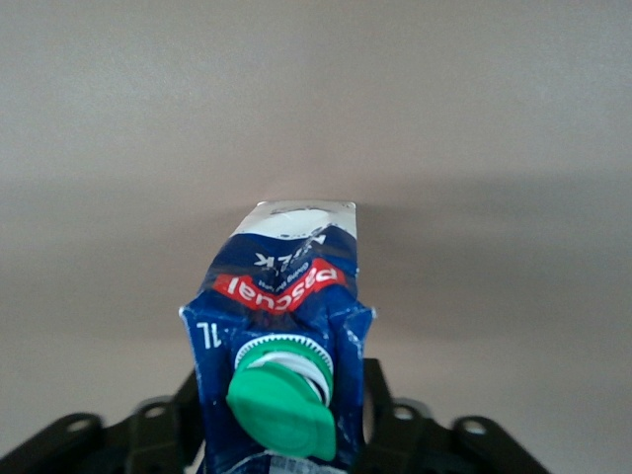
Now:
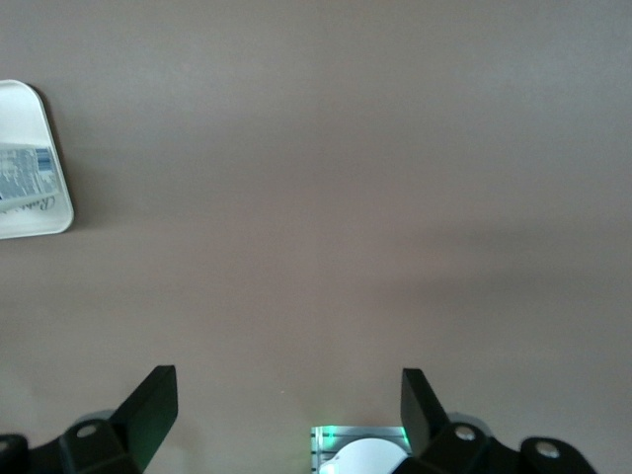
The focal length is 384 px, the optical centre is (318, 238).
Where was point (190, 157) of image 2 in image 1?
[87, 289]
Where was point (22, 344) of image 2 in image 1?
out of view
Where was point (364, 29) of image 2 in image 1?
[398, 75]
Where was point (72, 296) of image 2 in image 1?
out of view
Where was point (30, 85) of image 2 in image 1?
out of view
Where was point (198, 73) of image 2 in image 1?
[92, 150]
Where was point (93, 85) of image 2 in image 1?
out of view
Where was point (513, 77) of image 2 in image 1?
out of view
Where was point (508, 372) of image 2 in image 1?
out of view
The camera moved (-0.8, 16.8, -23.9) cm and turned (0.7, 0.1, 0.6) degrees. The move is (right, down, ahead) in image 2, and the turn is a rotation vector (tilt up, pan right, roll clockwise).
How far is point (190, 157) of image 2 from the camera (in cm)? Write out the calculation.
Same point in image 1: (87, 289)
Lens distortion: small
With the camera's turn undone = (87, 289) rotated by (-0.7, -0.1, -0.6) degrees = (86, 296)
Parallax in y = 296 - 157 = 139 px
Pixels from centre = 296 - 238 = 58 px
Depth = (focal length · move down - pixels from centre · move ahead) / parallax = (384 · 16.8 - 58 · (-23.9)) / 139 = (6451.2 - (-1386.2)) / 139 = 7837.4 / 139 = 56.4 cm
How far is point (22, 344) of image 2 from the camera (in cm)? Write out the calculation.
Same point in image 1: out of view, so can't triangulate
Estimated depth ≈ 65.5 cm
